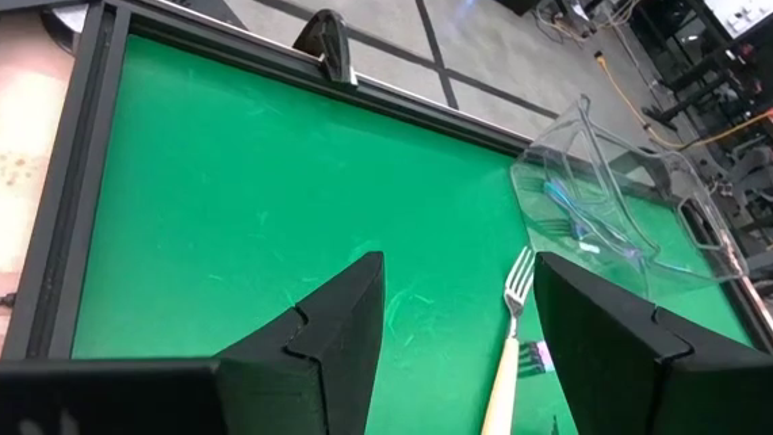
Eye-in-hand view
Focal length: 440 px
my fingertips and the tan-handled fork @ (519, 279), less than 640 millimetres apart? Yes.
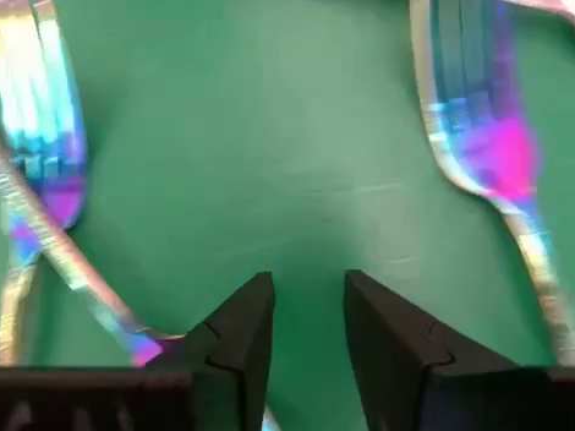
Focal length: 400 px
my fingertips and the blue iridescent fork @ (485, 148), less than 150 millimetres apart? Yes.
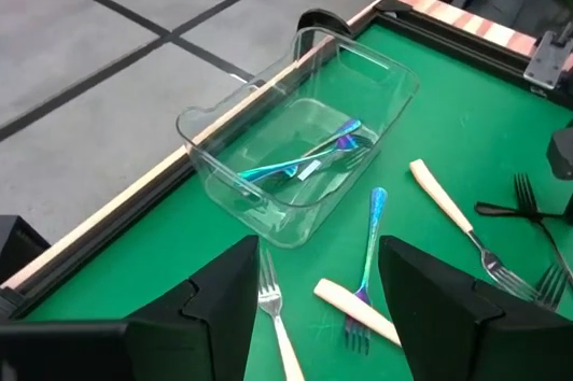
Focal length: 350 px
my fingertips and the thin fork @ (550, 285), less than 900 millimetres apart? Yes.
